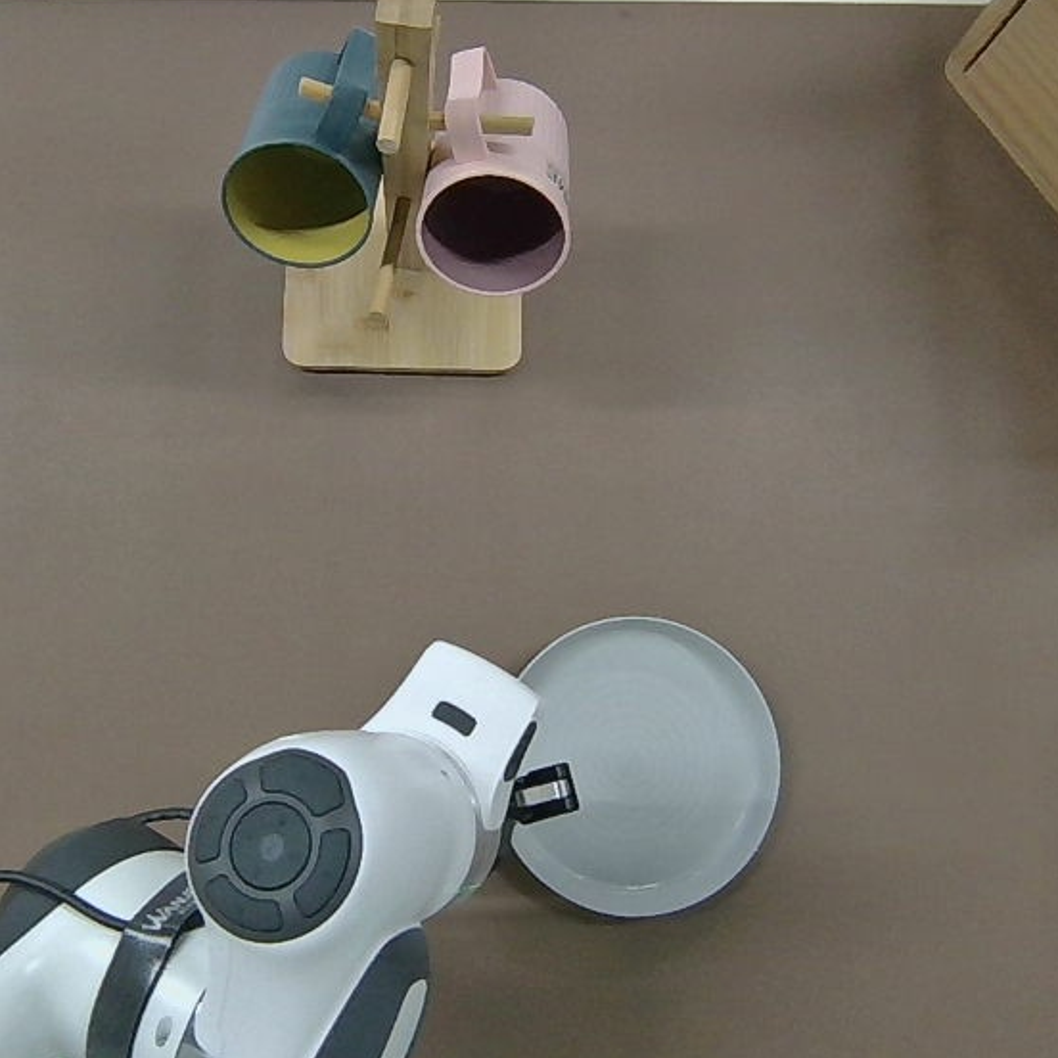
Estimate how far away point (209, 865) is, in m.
0.496
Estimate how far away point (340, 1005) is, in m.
0.515
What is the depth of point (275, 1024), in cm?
50.2
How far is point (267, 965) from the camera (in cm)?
49.0
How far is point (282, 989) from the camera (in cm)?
49.7
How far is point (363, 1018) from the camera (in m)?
0.517
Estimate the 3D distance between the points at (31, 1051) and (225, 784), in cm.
14.8
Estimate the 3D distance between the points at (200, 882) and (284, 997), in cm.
5.4
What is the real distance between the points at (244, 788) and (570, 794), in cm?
27.5
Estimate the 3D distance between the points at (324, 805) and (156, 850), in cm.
12.8
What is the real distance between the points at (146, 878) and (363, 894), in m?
0.118
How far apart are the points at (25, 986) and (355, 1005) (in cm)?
13.4
